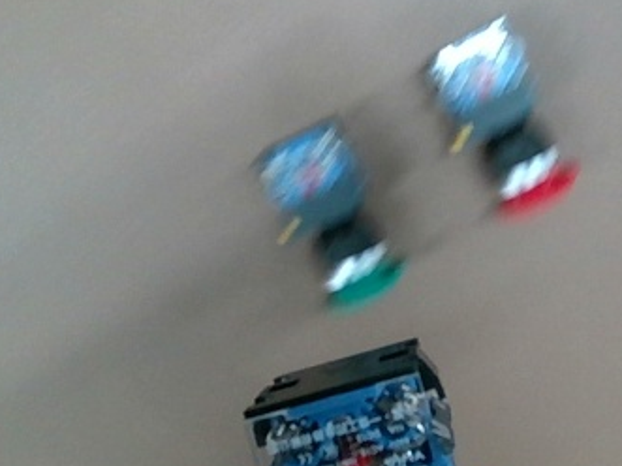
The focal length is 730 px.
How far away from the viewer does the surface at [93, 143] sit in cm?
Answer:
35.5 centimeters
Is it the surface at [344, 166] or the surface at [59, 290] that's closer to the camera?
Answer:
the surface at [344, 166]
Length of the straight line joining the surface at [606, 290] and the surface at [465, 162] in cm?
Answer:
9.6 centimeters
How far is the surface at [606, 290] from me, looking through this camera in cm?
Answer:
34.2 centimeters
